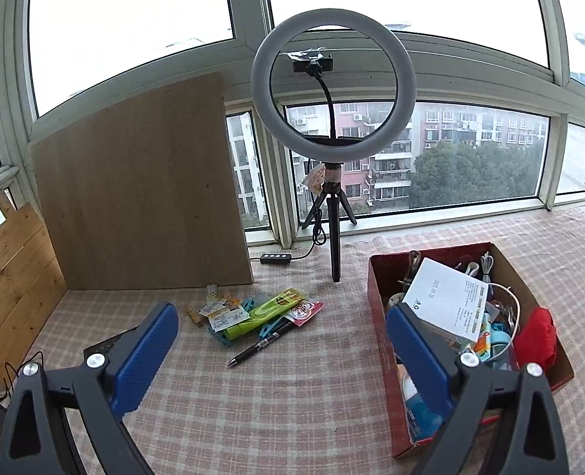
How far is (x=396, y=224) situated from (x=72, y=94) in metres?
0.876

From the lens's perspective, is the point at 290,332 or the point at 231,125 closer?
the point at 290,332

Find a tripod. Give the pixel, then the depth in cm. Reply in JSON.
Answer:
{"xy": [333, 242], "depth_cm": 49.6}

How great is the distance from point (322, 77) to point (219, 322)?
1.491ft

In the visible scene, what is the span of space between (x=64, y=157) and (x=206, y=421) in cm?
60.1

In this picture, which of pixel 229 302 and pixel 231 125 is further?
pixel 231 125

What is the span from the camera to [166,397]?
32.0 cm

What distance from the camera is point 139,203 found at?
0.465m

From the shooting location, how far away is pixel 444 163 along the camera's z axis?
583 millimetres

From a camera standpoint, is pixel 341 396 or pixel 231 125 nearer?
pixel 341 396

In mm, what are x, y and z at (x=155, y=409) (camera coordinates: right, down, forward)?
(-200, 260, 299)

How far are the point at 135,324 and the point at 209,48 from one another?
0.550 metres

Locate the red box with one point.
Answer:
(385, 356)

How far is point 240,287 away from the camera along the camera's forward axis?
1.716 ft

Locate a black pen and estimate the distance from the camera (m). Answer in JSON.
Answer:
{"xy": [260, 347], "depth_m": 0.391}

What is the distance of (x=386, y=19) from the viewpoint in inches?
15.84

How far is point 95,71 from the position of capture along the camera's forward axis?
0.397m

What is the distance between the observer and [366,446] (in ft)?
0.802

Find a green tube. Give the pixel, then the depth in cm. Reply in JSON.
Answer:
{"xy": [266, 314], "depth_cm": 42.7}

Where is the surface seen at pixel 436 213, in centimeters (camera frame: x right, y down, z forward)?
(38.1, -5.9, 63.2)

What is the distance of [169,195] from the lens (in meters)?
0.462
